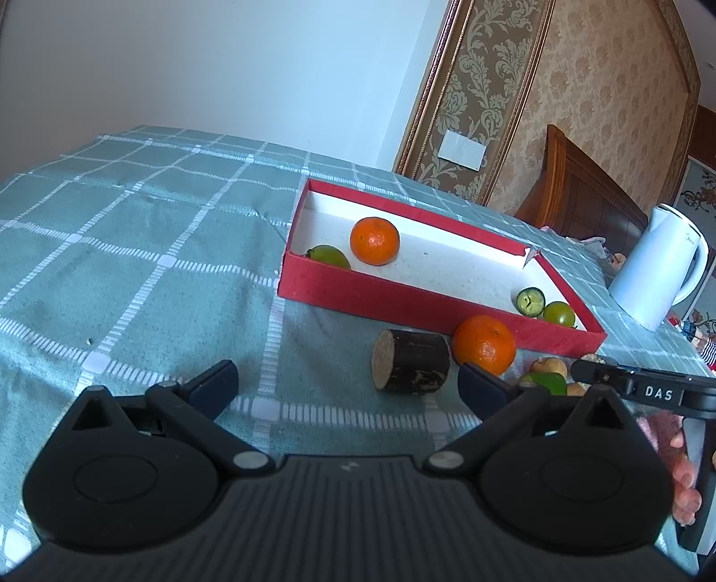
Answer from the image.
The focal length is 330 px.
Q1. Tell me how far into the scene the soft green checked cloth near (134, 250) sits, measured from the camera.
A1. Roughly 21.1 cm from the viewpoint.

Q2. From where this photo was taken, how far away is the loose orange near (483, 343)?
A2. Approximately 19.6 cm.

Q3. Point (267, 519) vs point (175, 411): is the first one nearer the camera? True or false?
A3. true

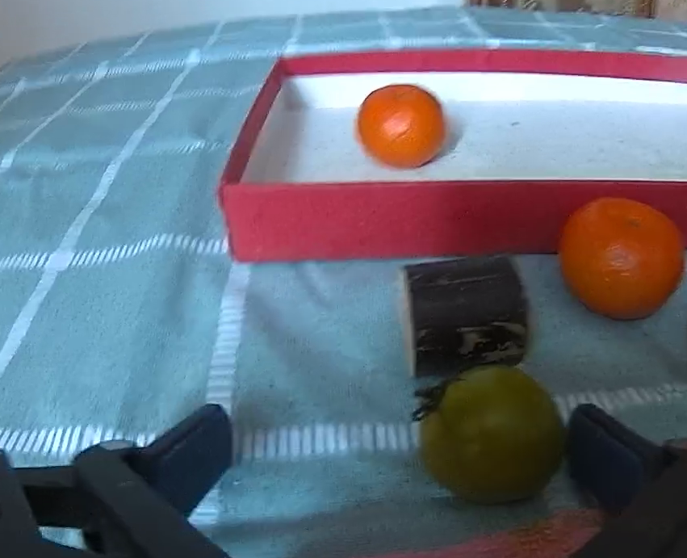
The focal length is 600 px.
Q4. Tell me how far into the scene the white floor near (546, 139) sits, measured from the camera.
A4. Roughly 31.5 cm from the viewpoint.

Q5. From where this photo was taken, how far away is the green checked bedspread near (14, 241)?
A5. Approximately 26.4 cm.

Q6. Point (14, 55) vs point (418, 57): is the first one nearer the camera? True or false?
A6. false

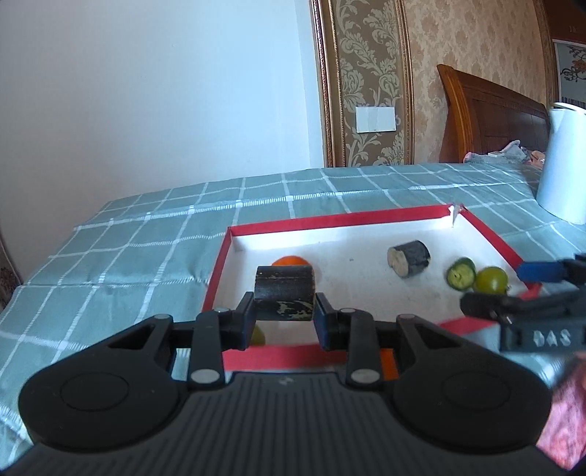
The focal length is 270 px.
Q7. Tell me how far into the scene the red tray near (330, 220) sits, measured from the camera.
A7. Roughly 33.5 cm from the viewpoint.

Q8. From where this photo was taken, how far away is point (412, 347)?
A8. Approximately 7.1 cm.

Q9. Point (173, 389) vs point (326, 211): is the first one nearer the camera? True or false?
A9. true

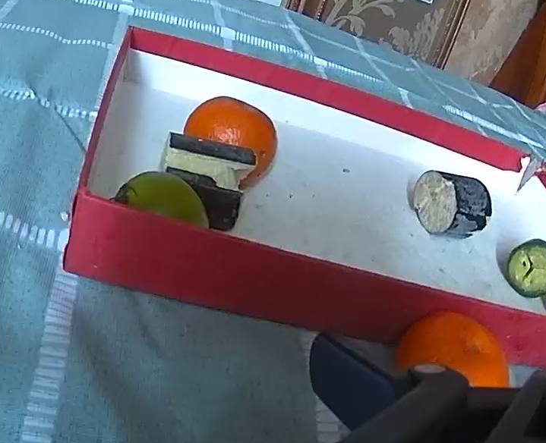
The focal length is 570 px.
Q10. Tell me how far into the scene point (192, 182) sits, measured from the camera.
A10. Roughly 21.1 cm from the viewpoint.

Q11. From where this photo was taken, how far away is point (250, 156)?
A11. Approximately 22.1 cm.

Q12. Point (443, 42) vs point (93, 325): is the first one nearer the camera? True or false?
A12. false

